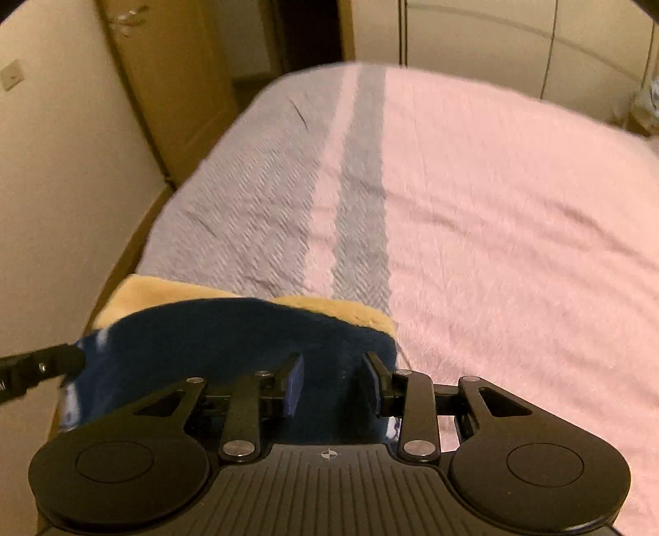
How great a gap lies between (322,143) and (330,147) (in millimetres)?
19

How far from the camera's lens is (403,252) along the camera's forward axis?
1.149 feet

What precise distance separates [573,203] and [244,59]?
2768 millimetres

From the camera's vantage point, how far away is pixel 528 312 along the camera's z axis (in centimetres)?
29.9

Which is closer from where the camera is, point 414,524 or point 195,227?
point 414,524

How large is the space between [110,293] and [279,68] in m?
2.388

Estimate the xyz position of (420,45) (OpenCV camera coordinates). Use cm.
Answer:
(46.4, -122.9, 116.3)

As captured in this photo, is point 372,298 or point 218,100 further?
point 218,100

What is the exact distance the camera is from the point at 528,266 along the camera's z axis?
33.2 centimetres

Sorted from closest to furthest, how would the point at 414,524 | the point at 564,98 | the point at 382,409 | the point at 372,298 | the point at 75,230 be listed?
the point at 414,524 < the point at 382,409 < the point at 372,298 < the point at 75,230 < the point at 564,98

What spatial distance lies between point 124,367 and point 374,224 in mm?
311

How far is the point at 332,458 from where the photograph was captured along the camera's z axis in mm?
57

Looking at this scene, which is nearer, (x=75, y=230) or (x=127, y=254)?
(x=75, y=230)

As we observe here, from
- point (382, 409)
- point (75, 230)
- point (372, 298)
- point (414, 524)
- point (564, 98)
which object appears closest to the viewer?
point (414, 524)

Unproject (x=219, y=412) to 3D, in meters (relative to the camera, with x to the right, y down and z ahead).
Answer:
(-0.032, 0.036, 0.081)

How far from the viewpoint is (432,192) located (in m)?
0.400

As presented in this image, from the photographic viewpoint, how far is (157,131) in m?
1.139

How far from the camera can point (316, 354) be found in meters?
0.157

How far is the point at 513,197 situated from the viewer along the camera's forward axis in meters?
0.393

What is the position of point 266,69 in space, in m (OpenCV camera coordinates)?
(-0.548, -1.938, 2.216)

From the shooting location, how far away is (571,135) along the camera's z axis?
0.503m

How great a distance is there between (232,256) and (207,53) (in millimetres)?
1665

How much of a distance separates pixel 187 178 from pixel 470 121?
4.670 feet
